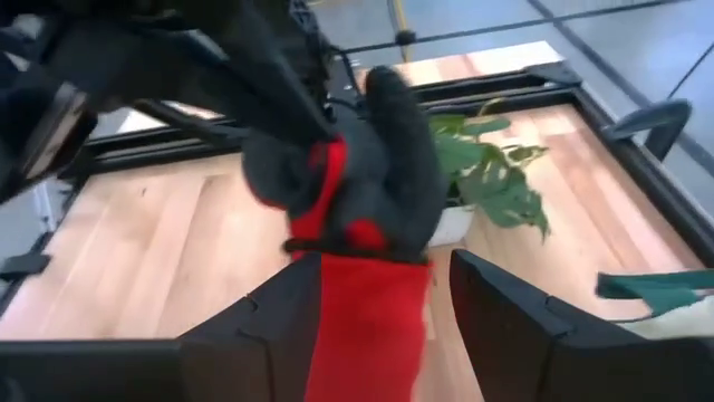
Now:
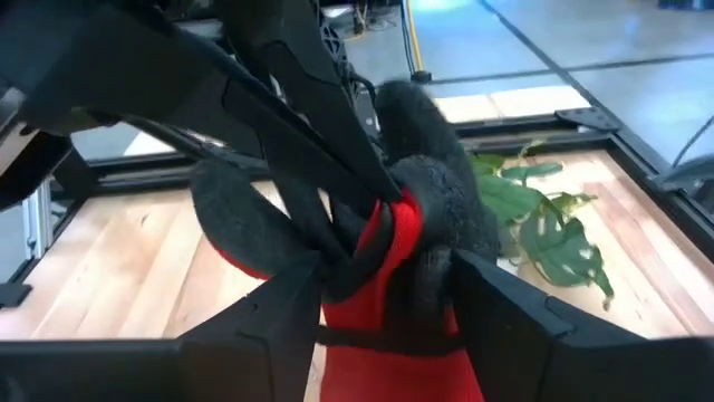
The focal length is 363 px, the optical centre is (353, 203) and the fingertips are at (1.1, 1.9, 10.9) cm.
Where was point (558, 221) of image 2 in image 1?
[502, 171]
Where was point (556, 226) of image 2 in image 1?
[498, 175]
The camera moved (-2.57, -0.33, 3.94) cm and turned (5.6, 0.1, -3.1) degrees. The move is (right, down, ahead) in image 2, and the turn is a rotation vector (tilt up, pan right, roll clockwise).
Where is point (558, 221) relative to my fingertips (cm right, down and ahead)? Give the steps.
In image 1: (502, 171)
Lens distortion: small
With the camera's turn undone = (502, 171) rotated by (-5.6, -0.1, 3.1) degrees = (501, 215)
Shift in x = 501 - 558 = -57 px
Pixels from centre = 501 - 353 = 148 px
Depth = (focal length · move right - pixels from centre · move ahead) / shift = (363 · (-2.57) - 148 · 3.94) / (-57) = (-932.91 - 583.12) / (-57) = -1516.03 / (-57) = 26.6 cm
Right of the camera = (x - centre x) · depth / focal length = (558 - 353) · 26.6 / 363 = 15.0 cm
Down from the camera = (y - centre y) · depth / focal length = (221 - 203) · 26.6 / 363 = 1.3 cm
Offset = (right, down, depth) - fingertips = (15.0, 1.3, 26.6) - (1.1, 1.9, 10.9) = (13.9, -0.6, 15.7) cm
Between the fingers? no
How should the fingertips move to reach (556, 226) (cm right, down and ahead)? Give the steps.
In image 1: (498, 175)
Lens distortion: small
With the camera's turn undone = (498, 175) rotated by (-5.6, -0.1, 3.1) degrees = (497, 218)
Shift in x = 497 - 556 = -59 px
Pixels from centre = 497 - 353 = 144 px
Depth = (focal length · move right - pixels from centre · move ahead) / shift = (363 · (-2.57) - 144 · 3.94) / (-59) = (-932.91 - 567.36) / (-59) = -1500.27 / (-59) = 25.4 cm
Right of the camera = (x - centre x) · depth / focal length = (556 - 353) · 25.4 / 363 = 14.2 cm
Down from the camera = (y - centre y) · depth / focal length = (226 - 203) · 25.4 / 363 = 1.6 cm
Offset = (right, down, depth) - fingertips = (14.2, 1.6, 25.4) - (1.1, 1.9, 10.9) = (13.1, -0.3, 14.5) cm
Between the fingers? no
